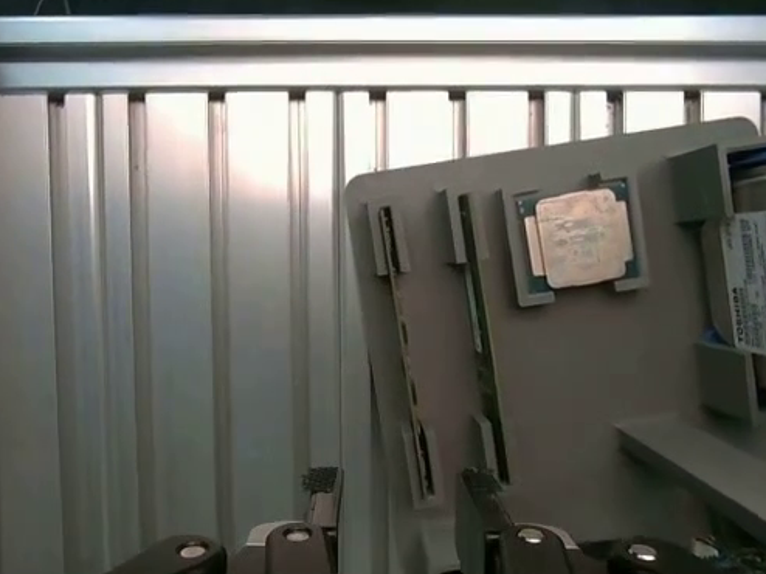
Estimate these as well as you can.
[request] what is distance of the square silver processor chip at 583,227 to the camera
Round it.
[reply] 0.29m
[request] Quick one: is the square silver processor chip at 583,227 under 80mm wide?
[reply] yes
